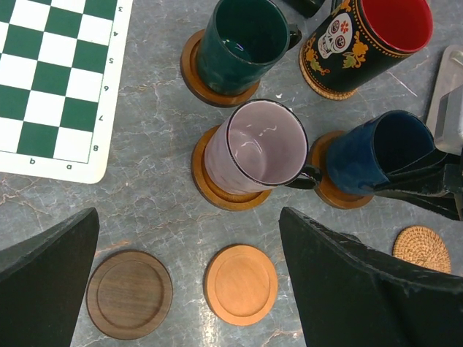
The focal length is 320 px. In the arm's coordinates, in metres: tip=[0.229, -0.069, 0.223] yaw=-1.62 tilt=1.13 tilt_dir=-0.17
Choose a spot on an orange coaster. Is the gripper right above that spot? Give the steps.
Orange coaster: pixel (240, 275)
Going straight down, the gripper lands at: (142, 237)
Offset right in the image ≈ 0.114 m
Offset up in the image ≈ -0.043 m
Image right, in the arm's axes = (cos(yaw), sin(yaw)) = (cos(-1.62), sin(-1.62)) = (-0.049, -0.999)
Image up, in the arm's axes = (-sin(yaw), cos(yaw)) = (0.999, -0.049)
Move = offset right × image right + offset up × image up = 0.114 × (-0.049, -0.999) + (-0.043) × (0.999, -0.049) = (-0.049, -0.112) m
Goal = tip + move = (0.229, -0.069) + (-0.049, -0.112) = (0.180, -0.181) m
Length of the move = √((-0.049)² + (-0.112)²) = 0.122 m
Lined up (within 0.02 m)? 0.122 ≥ 0.02, so no
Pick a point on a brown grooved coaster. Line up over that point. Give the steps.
Brown grooved coaster: pixel (130, 285)
Going straight down, the gripper lands at: (142, 237)
Offset right in the image ≈ -0.012 m
Offset up in the image ≈ -0.051 m
Image right, in the arm's axes = (cos(yaw), sin(yaw)) = (cos(-1.62), sin(-1.62)) = (-0.049, -0.999)
Image up, in the arm's axes = (-sin(yaw), cos(yaw)) = (0.999, -0.049)
Move = offset right × image right + offset up × image up = -0.012 × (-0.049, -0.999) + (-0.051) × (0.999, -0.049) = (-0.050, 0.014) m
Goal = tip + move = (0.229, -0.069) + (-0.050, 0.014) = (0.179, -0.055) m
Length of the move = √((-0.050)² + 0.014²) = 0.052 m
Lined up before the move (within 0.02 m)? 0.052 ≥ 0.02, so no
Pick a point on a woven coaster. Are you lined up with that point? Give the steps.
Woven coaster: pixel (421, 250)
Going straight down, the gripper lands at: (142, 237)
Offset right in the image ≈ 0.391 m
Offset up in the image ≈ -0.016 m
Image right, in the arm's axes = (cos(yaw), sin(yaw)) = (cos(-1.62), sin(-1.62)) = (-0.049, -0.999)
Image up, in the arm's axes = (-sin(yaw), cos(yaw)) = (0.999, -0.049)
Move = offset right × image right + offset up × image up = 0.391 × (-0.049, -0.999) + (-0.016) × (0.999, -0.049) = (-0.035, -0.390) m
Goal = tip + move = (0.229, -0.069) + (-0.035, -0.390) = (0.194, -0.459) m
Length of the move = √((-0.035)² + (-0.390)²) = 0.392 m
Lined up (within 0.02 m)? 0.392 ≥ 0.02, so no
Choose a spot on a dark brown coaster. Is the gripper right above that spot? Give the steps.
Dark brown coaster: pixel (345, 201)
Going straight down, the gripper lands at: (142, 237)
Offset right in the image ≈ 0.266 m
Offset up in the image ≈ 0.048 m
Image right, in the arm's axes = (cos(yaw), sin(yaw)) = (cos(-1.62), sin(-1.62)) = (-0.049, -0.999)
Image up, in the arm's axes = (-sin(yaw), cos(yaw)) = (0.999, -0.049)
Move = offset right × image right + offset up × image up = 0.266 × (-0.049, -0.999) + 0.048 × (0.999, -0.049) = (0.035, -0.268) m
Goal = tip + move = (0.229, -0.069) + (0.035, -0.268) = (0.264, -0.337) m
Length of the move = √(0.035² + (-0.268)²) = 0.270 m
Lined up (within 0.02 m)? 0.270 ≥ 0.02, so no
